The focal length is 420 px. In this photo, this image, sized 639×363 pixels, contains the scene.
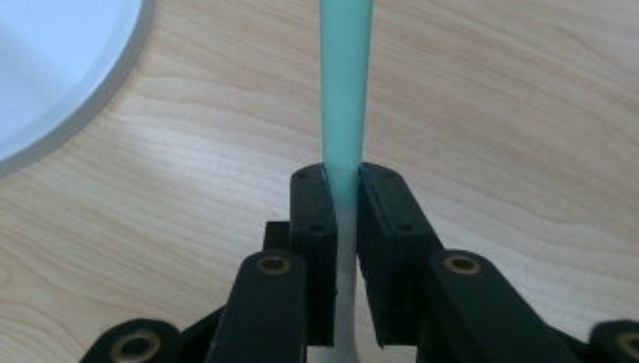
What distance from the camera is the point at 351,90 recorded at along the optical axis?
3.45 inches

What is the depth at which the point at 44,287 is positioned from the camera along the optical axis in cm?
18.4

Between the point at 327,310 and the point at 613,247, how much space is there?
0.511 feet

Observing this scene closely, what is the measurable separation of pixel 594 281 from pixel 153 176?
0.653 feet

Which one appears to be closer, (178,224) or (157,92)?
(178,224)

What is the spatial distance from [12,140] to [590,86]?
28.1 centimetres

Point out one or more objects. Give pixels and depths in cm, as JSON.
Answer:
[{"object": "slim utensil", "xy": [346, 65], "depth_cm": 8.5}, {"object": "wooden counter", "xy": [552, 86], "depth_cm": 20.1}]

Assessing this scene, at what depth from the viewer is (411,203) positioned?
8.5cm

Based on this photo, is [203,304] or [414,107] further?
[414,107]

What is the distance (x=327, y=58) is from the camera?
0.279 feet

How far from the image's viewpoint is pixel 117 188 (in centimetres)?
19.7

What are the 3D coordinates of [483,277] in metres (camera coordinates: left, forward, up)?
(-0.026, 0.067, -0.015)

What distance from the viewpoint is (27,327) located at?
0.588ft

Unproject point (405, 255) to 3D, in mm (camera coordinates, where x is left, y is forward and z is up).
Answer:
(-15, 75, -13)

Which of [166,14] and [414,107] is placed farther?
[166,14]

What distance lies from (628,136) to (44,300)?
27.4 cm

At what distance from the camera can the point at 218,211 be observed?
191 millimetres

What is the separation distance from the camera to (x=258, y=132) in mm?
201
